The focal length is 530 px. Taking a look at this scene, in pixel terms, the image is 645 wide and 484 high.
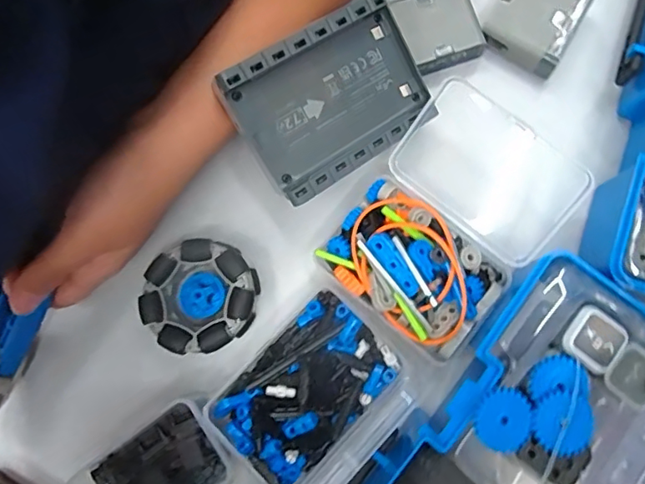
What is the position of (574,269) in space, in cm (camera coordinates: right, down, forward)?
(12.0, 1.3, 23.9)

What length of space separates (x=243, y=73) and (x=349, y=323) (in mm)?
141

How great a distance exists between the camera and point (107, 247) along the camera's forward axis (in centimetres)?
28.6

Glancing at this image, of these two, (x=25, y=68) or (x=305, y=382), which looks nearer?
(x=25, y=68)

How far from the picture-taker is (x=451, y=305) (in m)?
0.29

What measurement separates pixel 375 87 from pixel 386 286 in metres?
0.11

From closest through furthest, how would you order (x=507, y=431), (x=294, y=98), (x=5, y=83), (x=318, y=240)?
1. (x=5, y=83)
2. (x=507, y=431)
3. (x=294, y=98)
4. (x=318, y=240)

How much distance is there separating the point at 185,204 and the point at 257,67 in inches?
4.35

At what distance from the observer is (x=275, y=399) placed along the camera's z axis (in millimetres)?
296

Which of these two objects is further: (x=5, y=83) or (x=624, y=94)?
(x=624, y=94)

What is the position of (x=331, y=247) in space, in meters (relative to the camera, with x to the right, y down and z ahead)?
(0.006, 0.002, 0.296)

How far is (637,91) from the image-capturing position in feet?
0.93

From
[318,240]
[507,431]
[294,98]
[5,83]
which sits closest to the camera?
[5,83]

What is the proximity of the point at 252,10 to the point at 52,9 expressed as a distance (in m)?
0.12

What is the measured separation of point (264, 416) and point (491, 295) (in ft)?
0.45

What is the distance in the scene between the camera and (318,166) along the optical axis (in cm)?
28.1

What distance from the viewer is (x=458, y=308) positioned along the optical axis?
0.28 meters

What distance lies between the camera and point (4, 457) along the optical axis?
333 millimetres

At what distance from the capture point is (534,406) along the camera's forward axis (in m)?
0.23

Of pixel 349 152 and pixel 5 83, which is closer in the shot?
pixel 5 83

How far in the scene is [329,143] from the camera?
28.4 centimetres

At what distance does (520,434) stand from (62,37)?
237mm

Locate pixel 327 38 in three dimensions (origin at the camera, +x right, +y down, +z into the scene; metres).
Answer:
(0.003, -0.109, 0.274)
